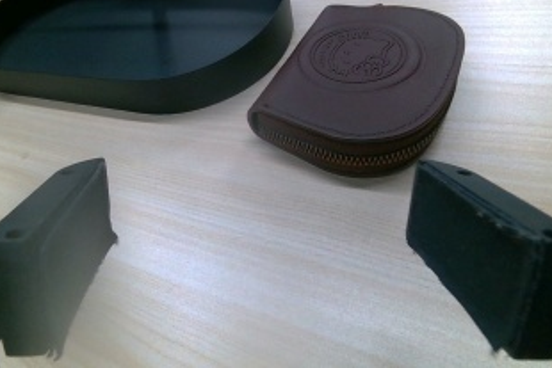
**Question:** The black tray at pixel [139, 34] is fixed in place; which horizontal direction should the brown zip pouch be shifted to reach it?
**Answer:** left

**Question:** Compared with the black tray at pixel [139, 34], is the brown zip pouch farther from the camera or closer to it?
**Answer:** closer

**Question:** Would the brown zip pouch be too wide to fit between fingers spread 5 centimetres apart?
**Answer:** yes

